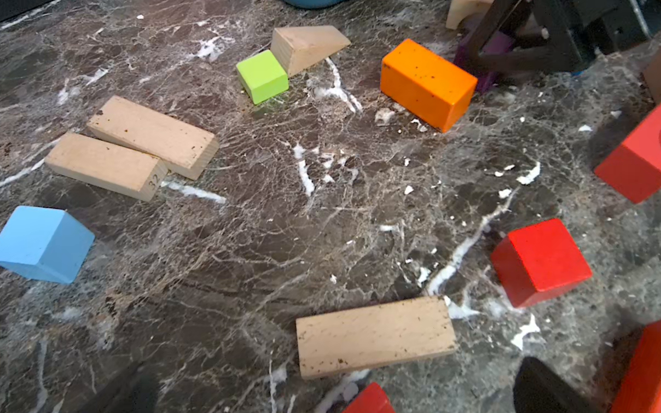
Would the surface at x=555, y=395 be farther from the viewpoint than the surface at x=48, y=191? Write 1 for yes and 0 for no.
0
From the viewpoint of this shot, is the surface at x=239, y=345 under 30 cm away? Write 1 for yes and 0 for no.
1
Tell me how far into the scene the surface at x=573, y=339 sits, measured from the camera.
19.2 cm.
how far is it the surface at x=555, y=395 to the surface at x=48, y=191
29.0 cm.
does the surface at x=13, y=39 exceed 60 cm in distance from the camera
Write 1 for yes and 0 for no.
0
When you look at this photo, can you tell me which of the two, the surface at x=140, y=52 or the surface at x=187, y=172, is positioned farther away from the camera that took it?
The surface at x=140, y=52.
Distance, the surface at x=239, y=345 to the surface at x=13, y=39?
33.7 cm.
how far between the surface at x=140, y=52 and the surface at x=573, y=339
35.8 cm.
